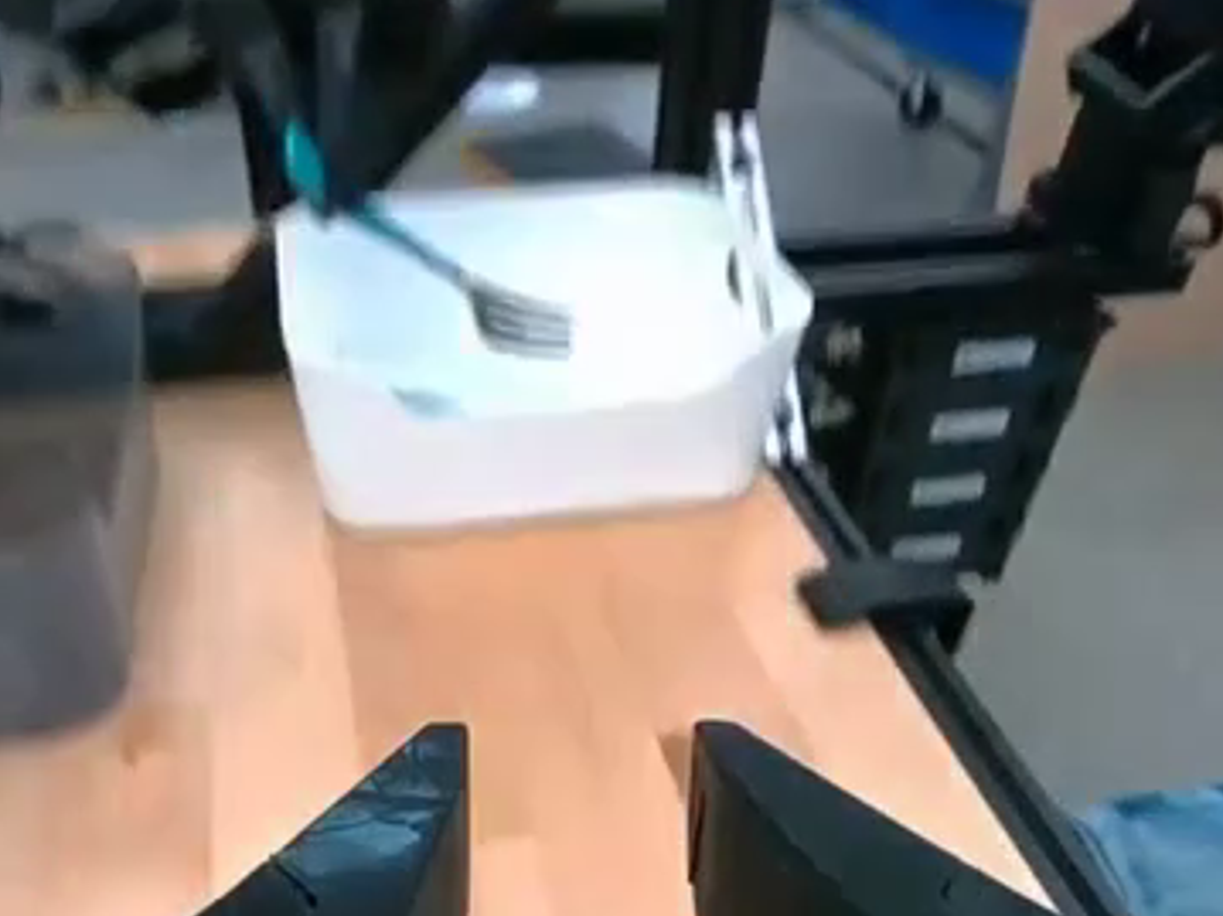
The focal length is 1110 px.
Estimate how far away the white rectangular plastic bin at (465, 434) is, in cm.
40.4
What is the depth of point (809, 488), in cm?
45.8
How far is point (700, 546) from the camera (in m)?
0.429
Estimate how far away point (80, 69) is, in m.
0.374
